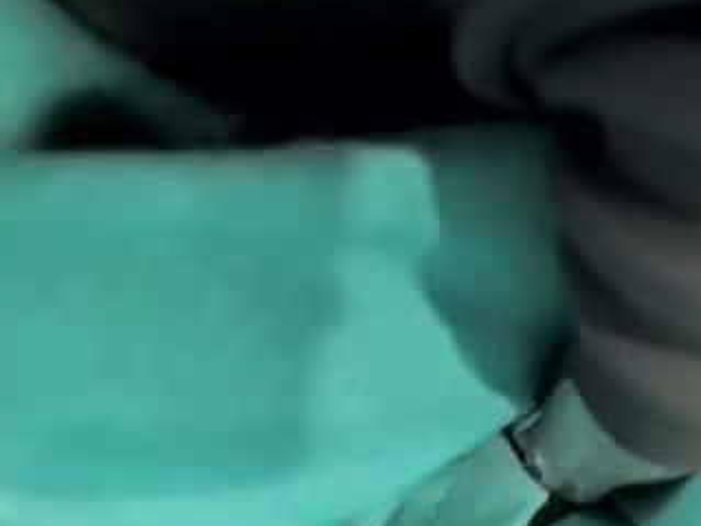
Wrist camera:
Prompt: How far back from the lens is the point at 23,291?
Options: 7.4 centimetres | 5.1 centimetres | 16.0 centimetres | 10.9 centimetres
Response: 10.9 centimetres

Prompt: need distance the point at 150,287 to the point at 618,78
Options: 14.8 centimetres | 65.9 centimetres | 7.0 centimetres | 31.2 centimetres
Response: 7.0 centimetres

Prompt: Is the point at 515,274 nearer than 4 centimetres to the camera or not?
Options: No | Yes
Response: No

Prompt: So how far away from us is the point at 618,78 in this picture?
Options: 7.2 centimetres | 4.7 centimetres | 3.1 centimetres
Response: 7.2 centimetres

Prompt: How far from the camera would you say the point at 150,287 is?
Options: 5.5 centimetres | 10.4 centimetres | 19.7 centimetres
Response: 10.4 centimetres

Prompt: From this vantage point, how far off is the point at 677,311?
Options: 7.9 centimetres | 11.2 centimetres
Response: 7.9 centimetres

